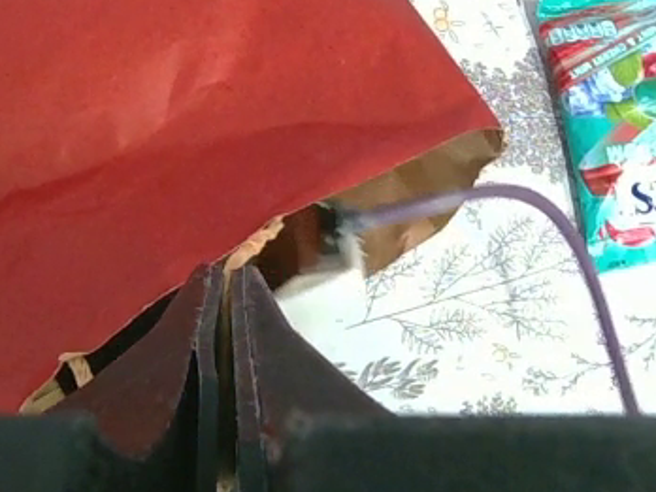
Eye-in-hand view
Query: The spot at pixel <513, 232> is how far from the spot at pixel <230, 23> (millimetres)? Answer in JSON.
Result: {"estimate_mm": 258}
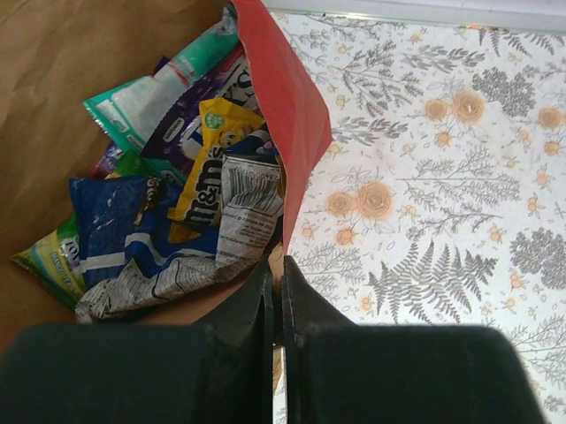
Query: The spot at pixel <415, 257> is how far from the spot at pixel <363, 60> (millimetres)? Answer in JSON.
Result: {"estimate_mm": 252}
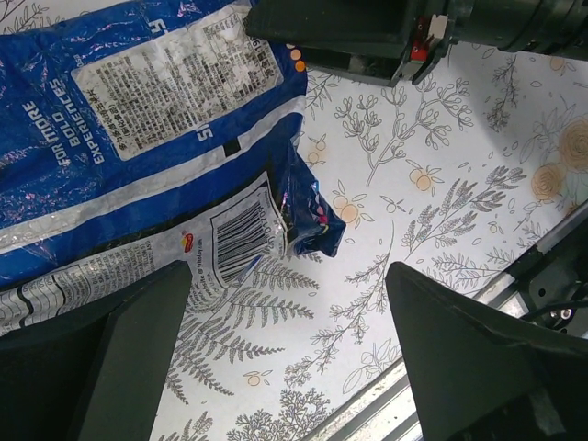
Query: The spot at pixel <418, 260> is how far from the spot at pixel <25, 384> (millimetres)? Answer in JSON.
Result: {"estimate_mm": 231}
